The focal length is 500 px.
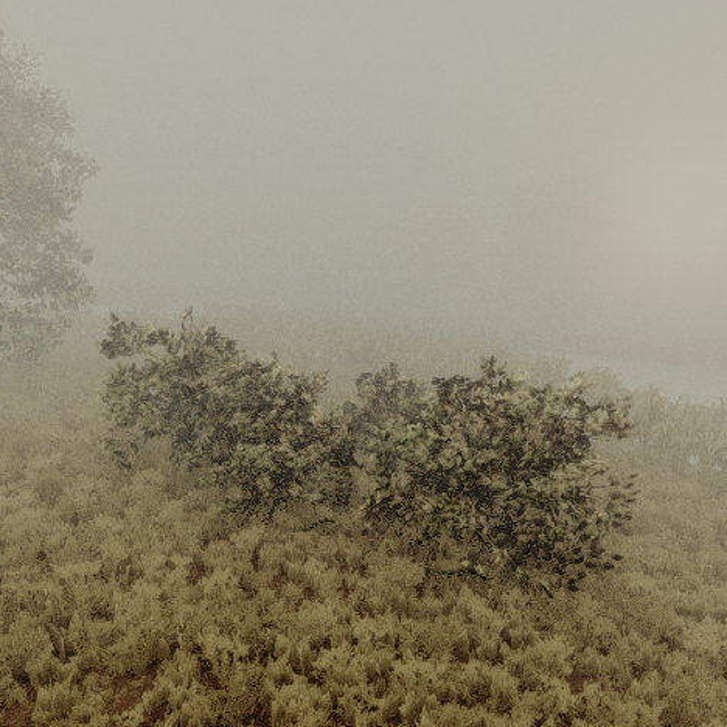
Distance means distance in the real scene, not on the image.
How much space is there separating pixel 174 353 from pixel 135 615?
481 cm

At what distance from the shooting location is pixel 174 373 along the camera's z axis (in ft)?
34.0

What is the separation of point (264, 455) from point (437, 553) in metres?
3.49

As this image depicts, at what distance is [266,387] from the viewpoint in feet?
33.3

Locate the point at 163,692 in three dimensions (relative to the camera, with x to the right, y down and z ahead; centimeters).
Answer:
(-224, 370, 524)

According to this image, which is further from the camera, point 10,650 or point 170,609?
point 170,609

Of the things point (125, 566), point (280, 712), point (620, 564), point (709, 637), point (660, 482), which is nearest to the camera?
point (280, 712)

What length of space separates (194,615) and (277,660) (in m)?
1.36

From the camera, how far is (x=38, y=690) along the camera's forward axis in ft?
17.1

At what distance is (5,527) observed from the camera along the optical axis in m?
7.97

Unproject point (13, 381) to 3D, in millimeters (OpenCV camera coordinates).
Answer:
(-11713, 658, 16503)

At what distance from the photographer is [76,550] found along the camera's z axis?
23.9ft

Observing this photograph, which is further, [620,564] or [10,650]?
[620,564]

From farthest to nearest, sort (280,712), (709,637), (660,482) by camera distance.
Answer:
(660,482) > (709,637) > (280,712)

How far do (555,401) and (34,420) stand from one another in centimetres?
1303

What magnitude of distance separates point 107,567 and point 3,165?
12858mm

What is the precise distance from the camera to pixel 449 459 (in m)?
7.90

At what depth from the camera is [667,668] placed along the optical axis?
6.27 meters

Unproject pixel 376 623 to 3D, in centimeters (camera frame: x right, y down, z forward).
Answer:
(18, 360, 656)

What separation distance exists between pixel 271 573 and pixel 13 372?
1624 centimetres

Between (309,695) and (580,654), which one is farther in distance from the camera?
(580,654)

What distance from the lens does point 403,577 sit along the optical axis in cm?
729

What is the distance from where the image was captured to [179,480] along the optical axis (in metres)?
10.2
